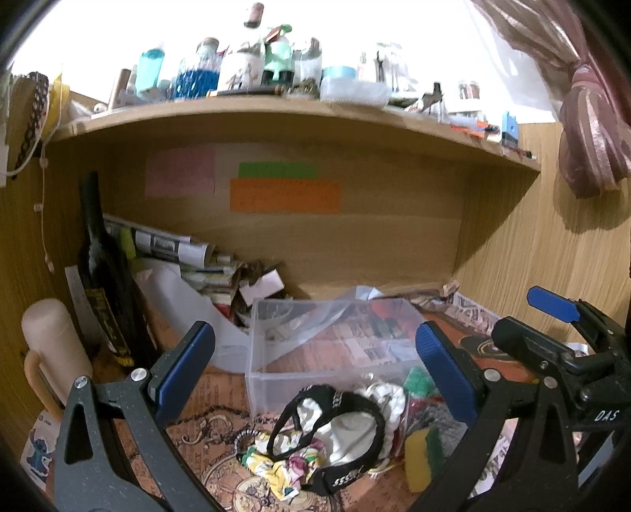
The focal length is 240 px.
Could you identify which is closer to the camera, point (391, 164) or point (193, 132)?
point (193, 132)

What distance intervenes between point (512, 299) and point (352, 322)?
1.094 ft

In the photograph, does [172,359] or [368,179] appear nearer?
[172,359]

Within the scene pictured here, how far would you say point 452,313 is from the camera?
472mm

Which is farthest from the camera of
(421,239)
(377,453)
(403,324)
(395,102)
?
(421,239)

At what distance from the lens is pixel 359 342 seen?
0.39 m

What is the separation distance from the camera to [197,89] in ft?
0.66

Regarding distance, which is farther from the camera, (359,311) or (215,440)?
(359,311)

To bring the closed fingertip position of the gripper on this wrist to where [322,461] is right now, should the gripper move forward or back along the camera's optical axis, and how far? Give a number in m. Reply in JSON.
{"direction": "forward", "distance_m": 0.023}

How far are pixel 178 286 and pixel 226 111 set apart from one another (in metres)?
0.24

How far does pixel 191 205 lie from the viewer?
15.83 inches

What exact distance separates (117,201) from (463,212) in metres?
0.78

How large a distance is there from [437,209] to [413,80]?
0.30 m

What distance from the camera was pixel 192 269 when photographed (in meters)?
0.32

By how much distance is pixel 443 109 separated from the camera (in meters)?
0.25

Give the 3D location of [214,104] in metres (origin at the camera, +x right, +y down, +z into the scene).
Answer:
(-0.094, -0.139, 0.179)

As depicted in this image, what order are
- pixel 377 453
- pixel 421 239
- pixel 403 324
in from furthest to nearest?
pixel 421 239
pixel 403 324
pixel 377 453

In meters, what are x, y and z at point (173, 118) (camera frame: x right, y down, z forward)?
(-0.145, -0.139, 0.188)

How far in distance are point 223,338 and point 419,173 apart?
488 millimetres

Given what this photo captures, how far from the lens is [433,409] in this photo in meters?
0.19

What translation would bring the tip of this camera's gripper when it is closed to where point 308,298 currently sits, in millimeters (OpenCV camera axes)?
(-14, 59, 372)

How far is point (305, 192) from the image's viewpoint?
43.6 centimetres

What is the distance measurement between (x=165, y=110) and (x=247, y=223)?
277 millimetres

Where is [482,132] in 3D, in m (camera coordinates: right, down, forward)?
(0.224, -0.162, 0.235)

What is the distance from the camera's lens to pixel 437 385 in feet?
0.26

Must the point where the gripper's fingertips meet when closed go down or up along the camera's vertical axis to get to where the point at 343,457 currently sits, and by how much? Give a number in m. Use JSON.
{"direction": "down", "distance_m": 0.148}

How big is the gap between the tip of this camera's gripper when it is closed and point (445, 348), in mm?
72
